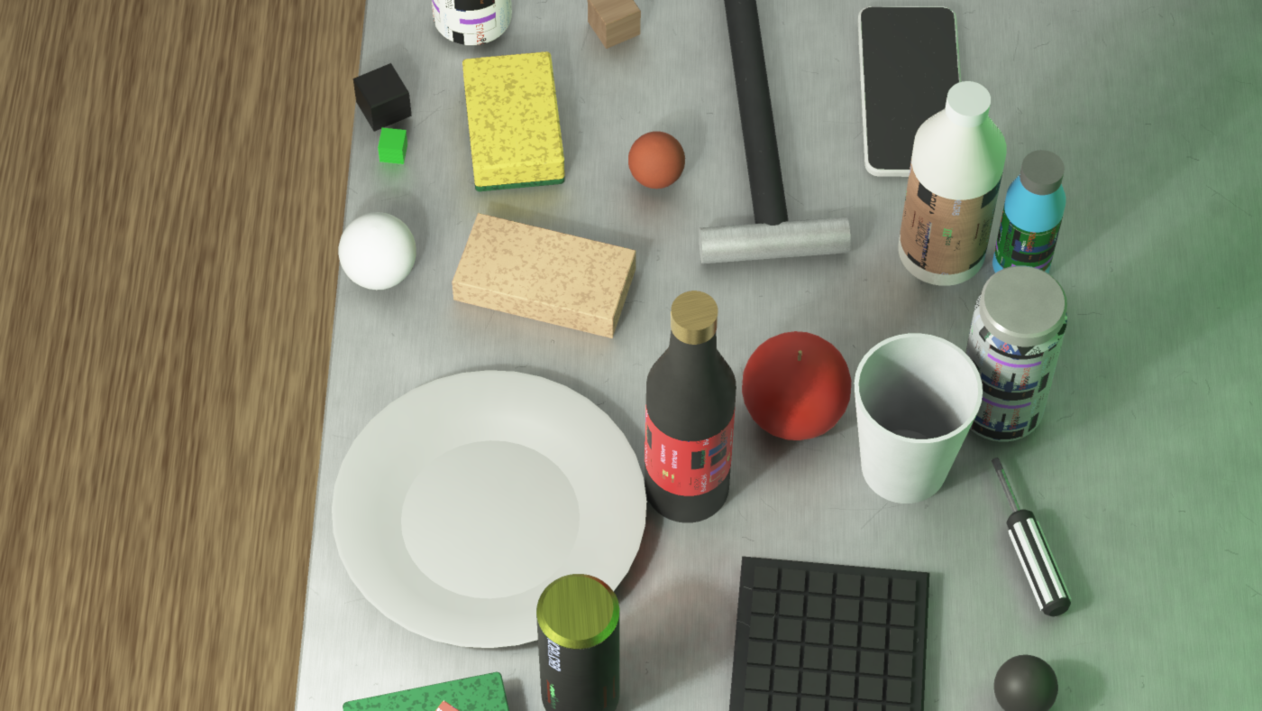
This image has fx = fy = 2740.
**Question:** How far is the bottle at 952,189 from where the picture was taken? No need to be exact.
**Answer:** 1.9 m

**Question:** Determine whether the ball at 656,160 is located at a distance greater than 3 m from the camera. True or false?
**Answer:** false

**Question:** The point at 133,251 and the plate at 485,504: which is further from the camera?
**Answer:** the point at 133,251

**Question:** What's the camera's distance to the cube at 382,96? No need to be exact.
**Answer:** 2.1 m

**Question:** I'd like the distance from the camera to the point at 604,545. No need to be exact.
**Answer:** 1.9 m

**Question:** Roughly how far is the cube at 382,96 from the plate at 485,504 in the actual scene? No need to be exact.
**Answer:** 0.3 m

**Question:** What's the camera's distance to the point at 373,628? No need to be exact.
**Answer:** 1.9 m

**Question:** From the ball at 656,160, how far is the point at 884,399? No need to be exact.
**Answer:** 0.3 m

